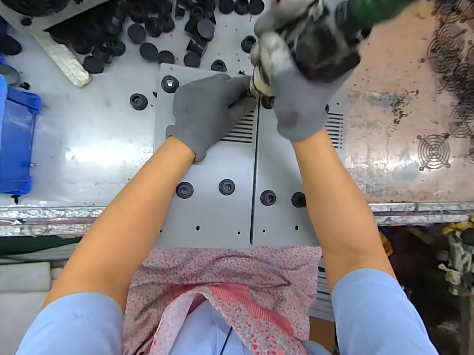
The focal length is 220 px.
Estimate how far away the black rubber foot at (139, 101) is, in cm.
33.2
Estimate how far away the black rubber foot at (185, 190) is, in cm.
32.9
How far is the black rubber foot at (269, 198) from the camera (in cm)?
35.1
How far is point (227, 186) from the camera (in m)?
0.334
